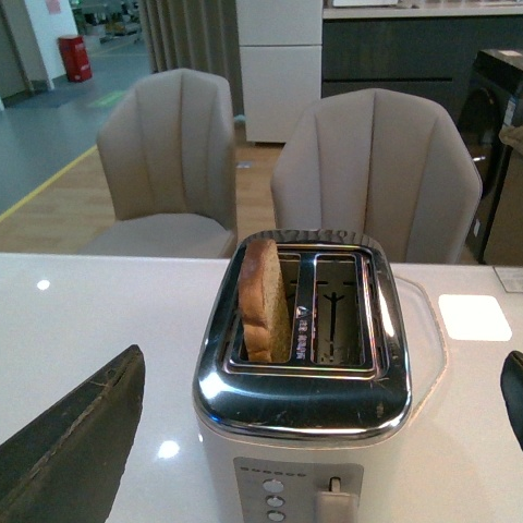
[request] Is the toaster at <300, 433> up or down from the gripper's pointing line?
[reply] Down
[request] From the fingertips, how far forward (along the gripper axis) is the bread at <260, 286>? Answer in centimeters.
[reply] ~20.2 centimeters
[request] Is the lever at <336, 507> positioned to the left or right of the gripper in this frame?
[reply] Right
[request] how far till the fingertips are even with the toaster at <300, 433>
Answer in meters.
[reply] ~0.104 meters
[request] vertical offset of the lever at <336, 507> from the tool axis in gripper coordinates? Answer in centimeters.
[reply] 21.5 centimeters down
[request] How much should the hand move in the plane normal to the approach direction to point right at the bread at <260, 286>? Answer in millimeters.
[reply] 28 millimeters left and 108 millimeters down
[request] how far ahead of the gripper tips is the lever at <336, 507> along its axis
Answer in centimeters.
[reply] ~9.4 centimeters
